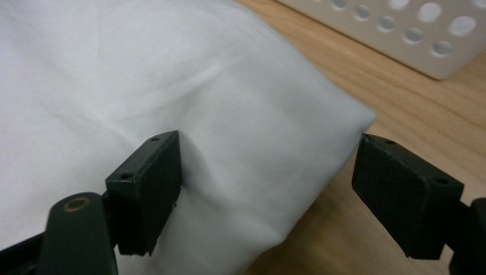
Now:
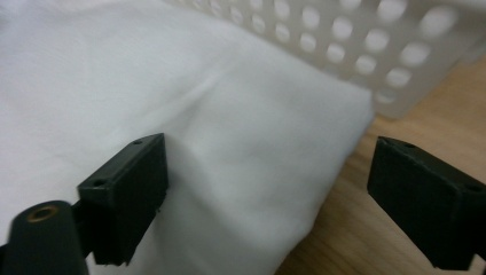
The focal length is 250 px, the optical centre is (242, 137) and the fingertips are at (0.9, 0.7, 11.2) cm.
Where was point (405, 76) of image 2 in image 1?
[470, 24]
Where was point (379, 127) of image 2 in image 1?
[425, 86]
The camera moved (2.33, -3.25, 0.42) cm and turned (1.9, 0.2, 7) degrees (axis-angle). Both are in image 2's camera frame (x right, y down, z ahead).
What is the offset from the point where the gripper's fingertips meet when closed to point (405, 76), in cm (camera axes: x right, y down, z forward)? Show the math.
In image 1: (470, 24)
Lens distortion: small
With the camera's turn undone = (470, 24) rotated by (-1.9, -0.2, -7) degrees = (450, 8)
Shift in y = 8 - 76 = -68 px
Pixels from centre = 8 - 137 = -129 px
Depth = (focal length * move down - pixels from centre * move ahead) / shift = (250 * (-3.25) - (-129) * 0.42) / (-68) = (-812.5 - (-54.18)) / (-68) = -758.32 / (-68) = 11.2 cm
Right of the camera = (x - centre x) * depth / focal length = (405 - 242) * 11.2 / 250 = 7.3 cm
Down from the camera = (y - centre y) * depth / focal length = (76 - 137) * 11.2 / 250 = -2.7 cm
From the fingertips = (right, down, depth) - fingertips = (7.3, -2.7, 11.2) - (0.9, 0.7, 11.2) = (6.4, -3.4, 0.0) cm
Would the fingertips close on that exact spot? no
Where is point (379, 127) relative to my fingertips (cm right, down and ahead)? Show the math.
In image 1: (425, 86)
Lens distortion: small
With the camera's turn undone = (425, 86) rotated by (-1.9, -0.2, -7) degrees = (415, 73)
Shift in y = 73 - 127 = -54 px
Pixels from centre = 73 - 137 = -64 px
Depth = (focal length * move down - pixels from centre * move ahead) / shift = (250 * (-3.25) - (-64) * 0.42) / (-54) = (-812.5 - (-26.88)) / (-54) = -785.62 / (-54) = 14.5 cm
Right of the camera = (x - centre x) * depth / focal length = (379 - 242) * 14.5 / 250 = 7.9 cm
Down from the camera = (y - centre y) * depth / focal length = (127 - 137) * 14.5 / 250 = -0.6 cm
From the fingertips = (right, down, depth) - fingertips = (7.9, -0.6, 14.5) - (0.9, 0.7, 11.2) = (7.0, -1.3, 3.3) cm
Would the fingertips close on that exact spot? no
